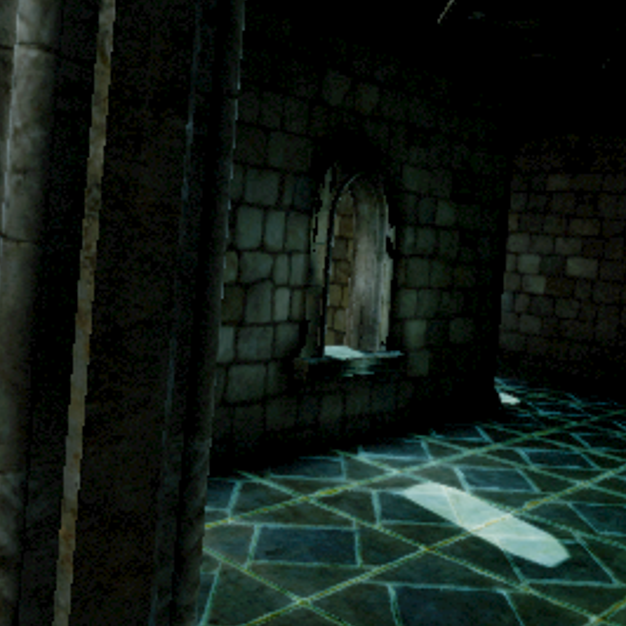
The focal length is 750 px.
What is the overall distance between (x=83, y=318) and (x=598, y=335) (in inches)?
457

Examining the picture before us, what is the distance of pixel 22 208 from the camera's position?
64.2 inches

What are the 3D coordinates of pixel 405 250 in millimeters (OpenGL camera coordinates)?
(1059, 716, -8391)

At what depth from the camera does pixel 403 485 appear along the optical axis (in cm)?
677

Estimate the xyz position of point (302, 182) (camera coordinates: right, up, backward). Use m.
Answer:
(-0.09, 1.26, -7.15)

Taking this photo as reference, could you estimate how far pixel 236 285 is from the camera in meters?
6.75

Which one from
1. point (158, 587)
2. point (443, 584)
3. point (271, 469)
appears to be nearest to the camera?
point (158, 587)

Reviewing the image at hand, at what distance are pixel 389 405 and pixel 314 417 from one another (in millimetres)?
1198

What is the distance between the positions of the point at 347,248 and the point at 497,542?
640 cm

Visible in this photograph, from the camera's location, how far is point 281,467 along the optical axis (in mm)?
7072

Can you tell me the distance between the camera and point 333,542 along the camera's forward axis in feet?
17.8

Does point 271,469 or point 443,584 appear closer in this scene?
point 443,584

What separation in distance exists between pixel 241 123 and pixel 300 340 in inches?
85.2

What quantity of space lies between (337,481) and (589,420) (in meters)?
4.79

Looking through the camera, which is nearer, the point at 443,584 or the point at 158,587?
the point at 158,587

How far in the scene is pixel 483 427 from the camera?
9217mm

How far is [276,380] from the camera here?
23.8 feet

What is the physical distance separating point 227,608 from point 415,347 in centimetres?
483

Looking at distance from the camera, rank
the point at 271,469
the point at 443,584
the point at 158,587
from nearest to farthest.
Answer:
1. the point at 158,587
2. the point at 443,584
3. the point at 271,469

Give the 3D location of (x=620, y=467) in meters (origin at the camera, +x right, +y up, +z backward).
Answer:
(3.22, -1.59, -7.86)

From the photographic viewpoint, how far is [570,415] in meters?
10.3

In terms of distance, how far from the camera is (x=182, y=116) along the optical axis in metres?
1.77
